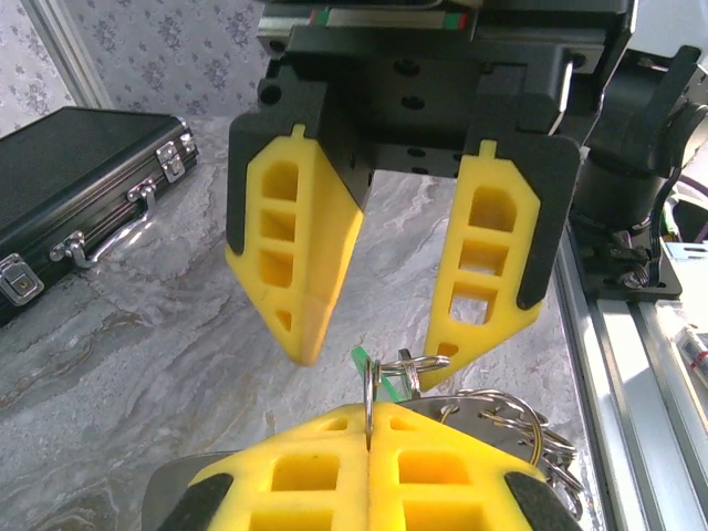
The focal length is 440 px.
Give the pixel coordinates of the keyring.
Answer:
(367, 389)

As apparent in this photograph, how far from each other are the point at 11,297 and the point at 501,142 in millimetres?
411

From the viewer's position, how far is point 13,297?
35.5cm

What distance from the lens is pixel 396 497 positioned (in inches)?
2.30

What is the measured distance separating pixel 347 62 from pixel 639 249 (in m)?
0.337

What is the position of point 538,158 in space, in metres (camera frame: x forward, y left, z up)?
(0.098, -0.041, 0.024)

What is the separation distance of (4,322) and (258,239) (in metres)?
0.369

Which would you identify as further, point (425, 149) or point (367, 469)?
point (425, 149)

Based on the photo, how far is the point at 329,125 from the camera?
120mm

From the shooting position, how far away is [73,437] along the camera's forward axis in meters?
0.287

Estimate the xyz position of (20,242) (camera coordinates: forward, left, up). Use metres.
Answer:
(0.355, 0.281, 0.019)

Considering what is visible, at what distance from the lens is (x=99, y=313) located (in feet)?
1.215

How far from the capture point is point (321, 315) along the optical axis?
0.134m

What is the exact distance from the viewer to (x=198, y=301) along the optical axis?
14.61 inches

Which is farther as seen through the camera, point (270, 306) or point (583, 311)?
point (583, 311)

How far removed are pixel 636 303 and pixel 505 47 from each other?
0.305m

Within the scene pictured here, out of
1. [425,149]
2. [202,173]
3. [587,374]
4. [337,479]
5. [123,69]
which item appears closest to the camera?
[337,479]

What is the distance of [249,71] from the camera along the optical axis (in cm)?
69.3
